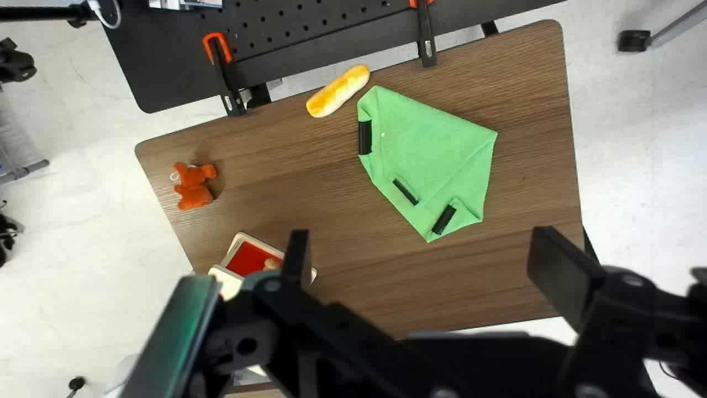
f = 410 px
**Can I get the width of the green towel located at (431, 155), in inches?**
approx. 7.4 inches

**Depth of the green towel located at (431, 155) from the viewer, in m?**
approx. 0.571 metres

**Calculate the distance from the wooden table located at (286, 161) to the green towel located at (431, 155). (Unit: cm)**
approx. 21.7 centimetres

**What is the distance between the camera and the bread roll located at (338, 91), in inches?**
approx. 21.9 inches

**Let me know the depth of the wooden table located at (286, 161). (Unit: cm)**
approx. 62.0 centimetres

